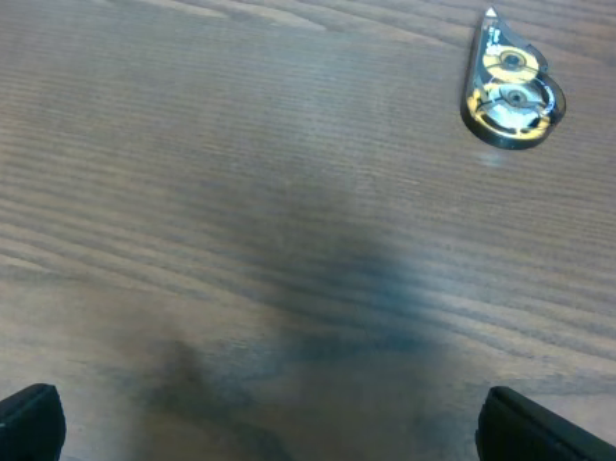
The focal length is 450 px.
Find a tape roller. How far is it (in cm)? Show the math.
Location: (512, 99)
Edges: (471, 59), (549, 132)
Apparent size = sqrt((549 - 471)^2 + (132 - 59)^2) = 107 px
Physical size: about 5.7 cm
Distance = focal length * physical size / apparent size = 450 * 5.7 / 107 = 24.0 cm
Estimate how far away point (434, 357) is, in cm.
17.8
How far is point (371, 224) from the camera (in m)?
0.21
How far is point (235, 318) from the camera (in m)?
0.18
